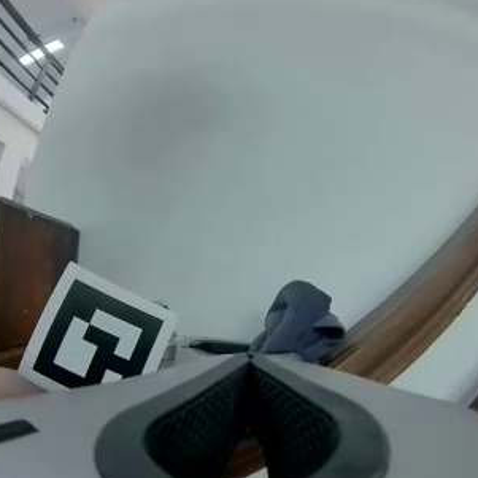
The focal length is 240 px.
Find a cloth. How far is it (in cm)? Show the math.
Position in the image: (302, 326)
Endpoints: (268, 311), (336, 346)
Apparent size = sqrt((336 - 268)^2 + (346 - 311)^2) = 76 px
Real size ≈ 6.9 cm
Depth = focal length * real size / apparent size = 240 * 6.9 / 76 = 21.8 cm
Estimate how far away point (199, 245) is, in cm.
29.9
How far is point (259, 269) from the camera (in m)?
0.292
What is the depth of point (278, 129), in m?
0.327
